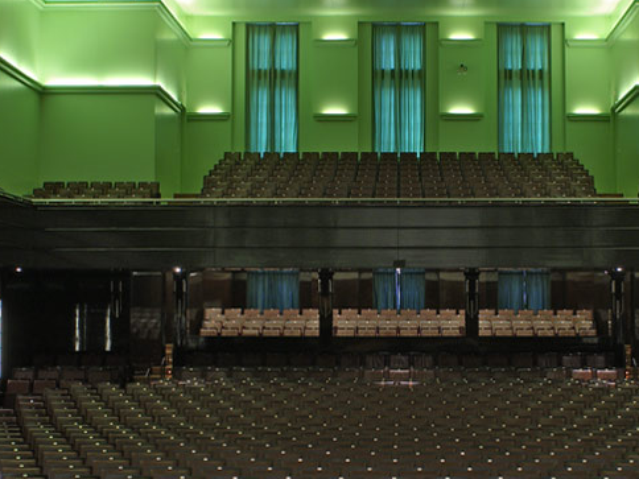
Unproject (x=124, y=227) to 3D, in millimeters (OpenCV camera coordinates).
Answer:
(-3816, -221, 20104)

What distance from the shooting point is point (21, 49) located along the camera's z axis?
23.8 meters

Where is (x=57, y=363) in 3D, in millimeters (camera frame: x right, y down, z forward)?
(-5344, 2555, 20860)

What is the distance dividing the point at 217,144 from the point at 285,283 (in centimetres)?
518

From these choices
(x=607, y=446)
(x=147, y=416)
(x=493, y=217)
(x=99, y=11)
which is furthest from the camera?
(x=99, y=11)

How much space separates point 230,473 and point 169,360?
11.4m

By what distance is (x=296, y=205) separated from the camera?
20.0 metres

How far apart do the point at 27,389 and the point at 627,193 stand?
15.0 meters

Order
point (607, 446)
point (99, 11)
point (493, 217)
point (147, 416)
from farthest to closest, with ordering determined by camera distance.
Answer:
point (99, 11) → point (493, 217) → point (147, 416) → point (607, 446)

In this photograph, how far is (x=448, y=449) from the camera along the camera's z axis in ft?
36.4

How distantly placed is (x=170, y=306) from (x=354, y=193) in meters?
4.62

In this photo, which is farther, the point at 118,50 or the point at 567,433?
the point at 118,50

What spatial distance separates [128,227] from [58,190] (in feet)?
7.94

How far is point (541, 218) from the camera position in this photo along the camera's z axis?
1968 cm

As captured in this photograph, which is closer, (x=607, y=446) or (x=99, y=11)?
(x=607, y=446)

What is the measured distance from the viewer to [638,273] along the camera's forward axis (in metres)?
20.8

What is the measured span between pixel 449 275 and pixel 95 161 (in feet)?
28.9

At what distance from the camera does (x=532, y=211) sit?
19696mm

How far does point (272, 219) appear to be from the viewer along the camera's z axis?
20.0m

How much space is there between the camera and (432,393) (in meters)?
15.7

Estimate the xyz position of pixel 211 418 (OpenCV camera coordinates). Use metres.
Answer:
(-1.48, 2.48, 13.84)

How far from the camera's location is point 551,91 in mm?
27308

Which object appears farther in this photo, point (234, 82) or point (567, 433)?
point (234, 82)
